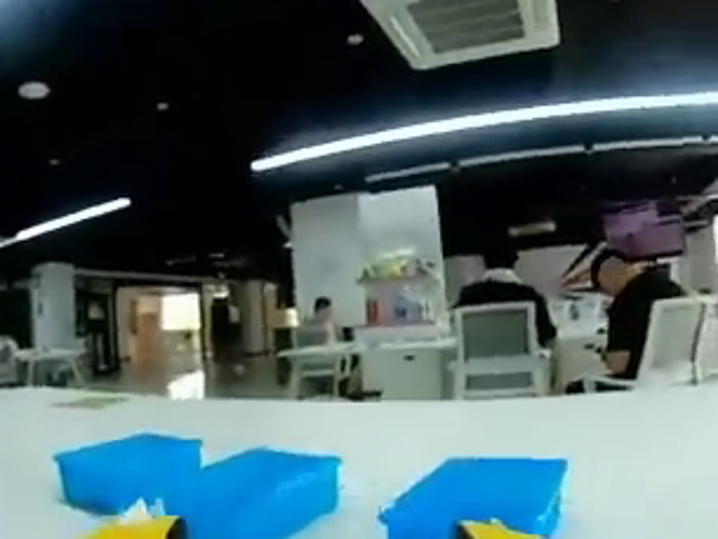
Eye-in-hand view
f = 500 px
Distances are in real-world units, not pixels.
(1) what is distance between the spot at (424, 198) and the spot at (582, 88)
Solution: approximately 5.5ft
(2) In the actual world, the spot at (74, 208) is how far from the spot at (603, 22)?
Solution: approximately 16.3ft
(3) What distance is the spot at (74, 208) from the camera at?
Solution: approximately 15.0ft
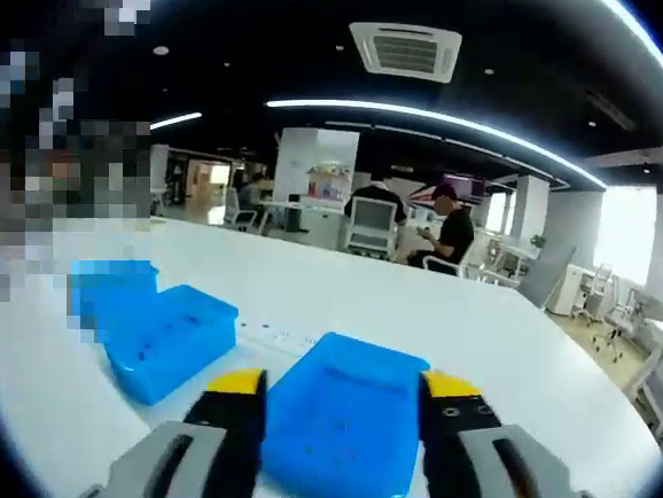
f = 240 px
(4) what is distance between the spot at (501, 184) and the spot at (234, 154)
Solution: approximately 17.5ft
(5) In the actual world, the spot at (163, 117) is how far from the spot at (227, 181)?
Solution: approximately 7.3ft
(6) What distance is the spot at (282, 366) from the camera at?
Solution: approximately 0.9ft
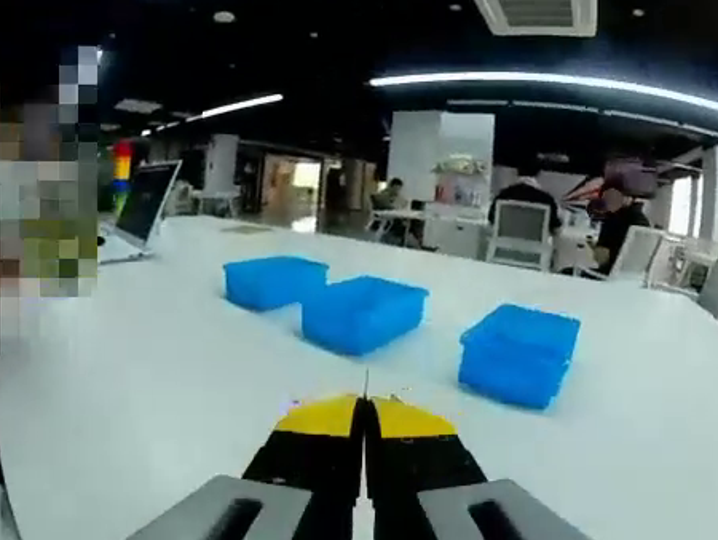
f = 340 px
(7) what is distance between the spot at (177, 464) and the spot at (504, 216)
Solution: approximately 8.6ft
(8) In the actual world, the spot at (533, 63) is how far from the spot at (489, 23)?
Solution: approximately 3.4ft
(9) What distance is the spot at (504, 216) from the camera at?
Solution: approximately 8.0ft
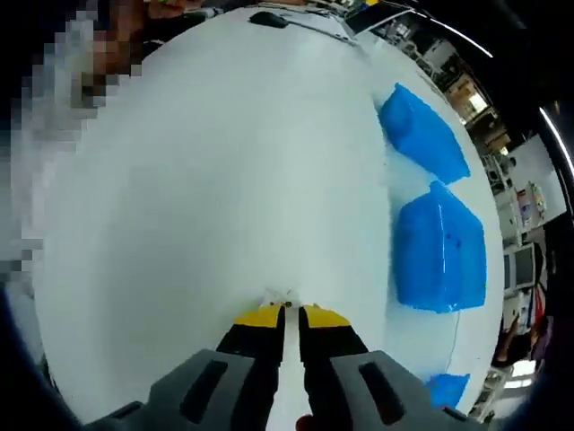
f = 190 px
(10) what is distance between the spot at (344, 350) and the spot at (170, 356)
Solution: approximately 0.4ft
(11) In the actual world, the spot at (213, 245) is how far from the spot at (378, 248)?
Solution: approximately 0.5ft
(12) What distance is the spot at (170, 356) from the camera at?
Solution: approximately 0.3ft
